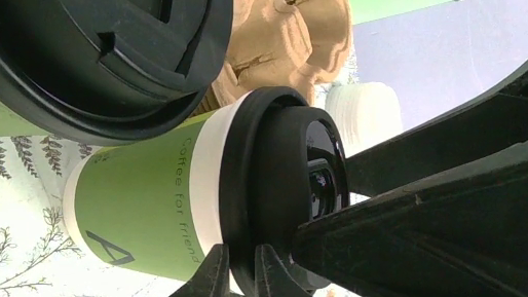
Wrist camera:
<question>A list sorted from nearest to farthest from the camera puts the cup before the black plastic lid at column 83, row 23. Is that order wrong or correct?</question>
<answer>wrong</answer>
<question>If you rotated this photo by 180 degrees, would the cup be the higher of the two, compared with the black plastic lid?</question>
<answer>yes</answer>
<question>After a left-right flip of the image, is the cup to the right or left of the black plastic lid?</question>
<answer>left</answer>
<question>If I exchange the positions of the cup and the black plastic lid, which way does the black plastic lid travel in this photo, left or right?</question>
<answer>right</answer>
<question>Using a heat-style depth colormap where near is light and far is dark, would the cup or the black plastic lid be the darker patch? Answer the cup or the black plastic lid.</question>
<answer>the cup</answer>
